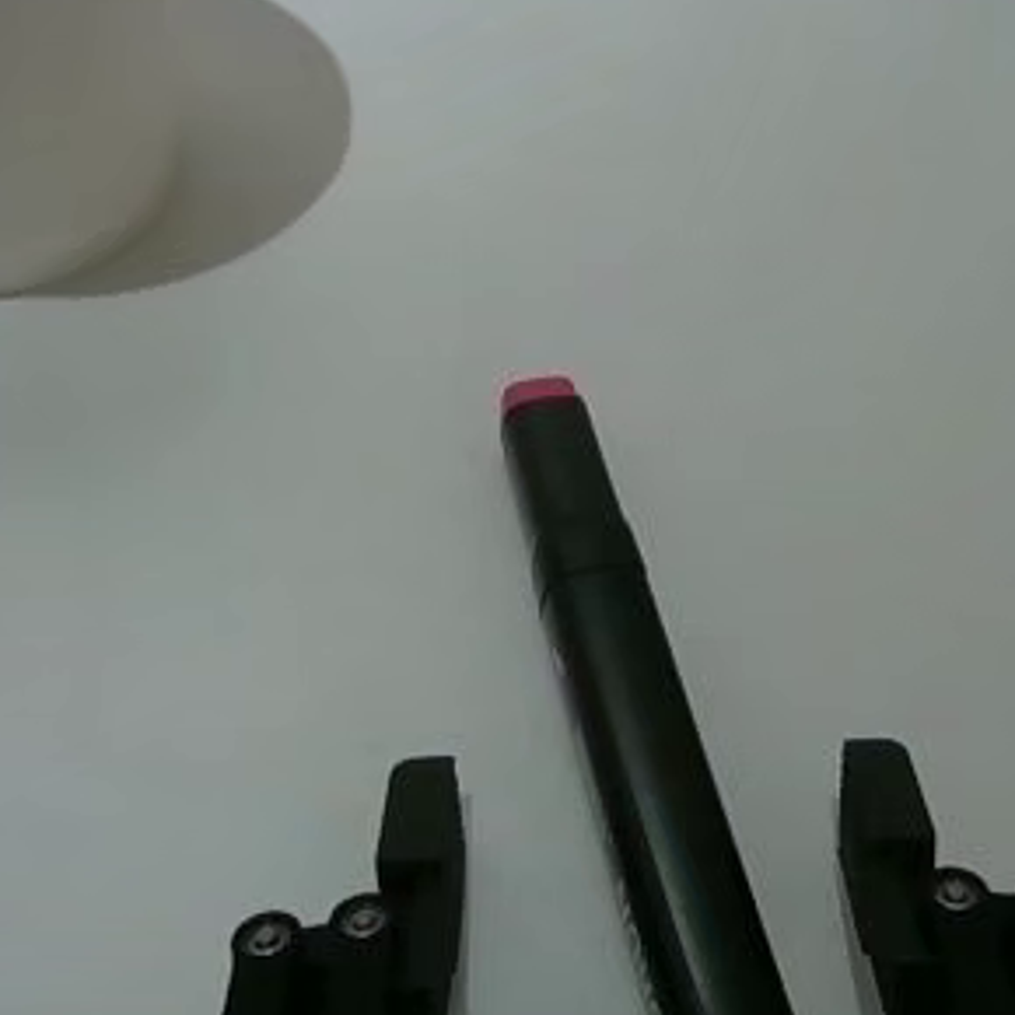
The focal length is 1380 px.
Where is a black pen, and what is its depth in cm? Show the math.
Location: (694, 922)
Opposite edges: (584, 757), (694, 721)
Size in the image = sqrt((694 - 584)^2 + (757 - 721)^2) = 116 px
True size: about 1.5 cm
Distance = focal length * true size / size in the image = 1380 * 1.5 / 116 = 17.8 cm
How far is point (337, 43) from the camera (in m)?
0.27
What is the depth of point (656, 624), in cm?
18.8
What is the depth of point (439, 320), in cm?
23.5
